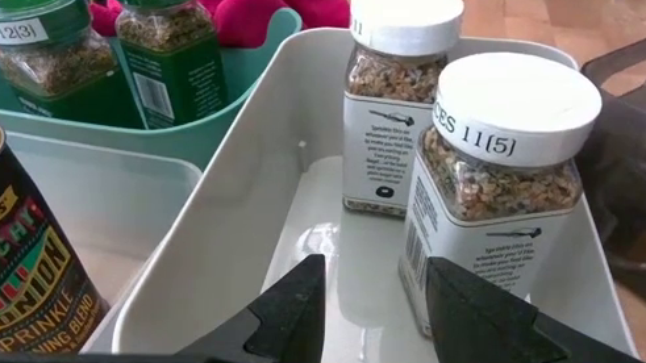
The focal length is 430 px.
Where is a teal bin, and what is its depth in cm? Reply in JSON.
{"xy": [190, 141], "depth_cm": 17.2}
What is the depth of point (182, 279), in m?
0.14
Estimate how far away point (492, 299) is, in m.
0.08
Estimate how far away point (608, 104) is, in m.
0.17
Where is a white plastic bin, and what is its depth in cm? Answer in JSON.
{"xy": [262, 217], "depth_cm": 20.5}
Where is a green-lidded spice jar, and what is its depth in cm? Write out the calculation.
Location: (58, 62)
Endpoints: (13, 88), (107, 41)
Span in the image = √((107 - 13)² + (88 - 41)²) = 105 px
Physical span ≈ 5.1 cm
Distance = focal length · physical span / span in the image = 430 · 5.1 / 105 = 20.9 cm
